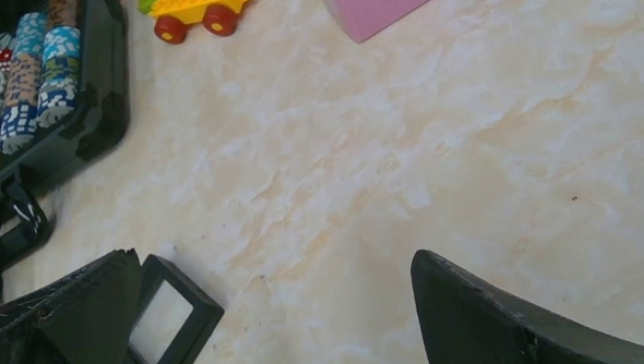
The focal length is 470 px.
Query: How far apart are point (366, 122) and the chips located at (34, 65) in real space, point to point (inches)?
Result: 13.6 in
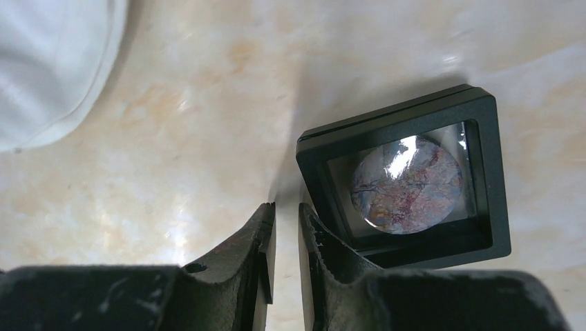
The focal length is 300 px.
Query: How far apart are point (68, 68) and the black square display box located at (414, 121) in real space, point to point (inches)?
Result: 6.0 in
